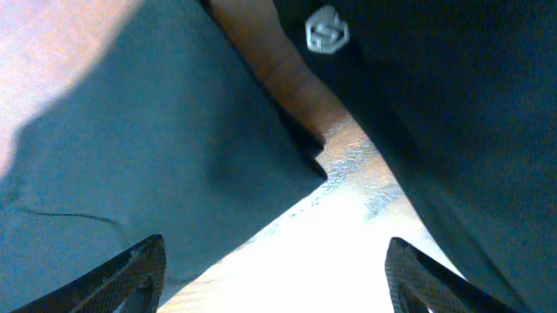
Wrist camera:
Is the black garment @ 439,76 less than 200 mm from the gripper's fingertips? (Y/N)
Y
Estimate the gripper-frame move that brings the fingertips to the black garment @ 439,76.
right: 57 mm, then up: 55 mm, then forward: 29 mm
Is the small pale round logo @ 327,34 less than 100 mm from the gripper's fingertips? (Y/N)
Y
